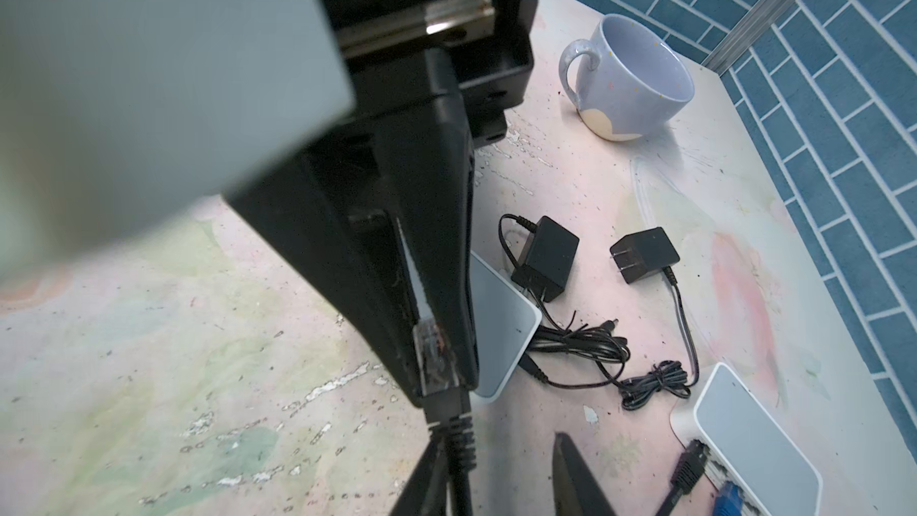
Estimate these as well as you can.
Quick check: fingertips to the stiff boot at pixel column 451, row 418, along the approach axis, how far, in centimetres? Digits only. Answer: 0.9
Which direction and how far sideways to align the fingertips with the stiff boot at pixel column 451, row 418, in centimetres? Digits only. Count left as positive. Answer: 1.2
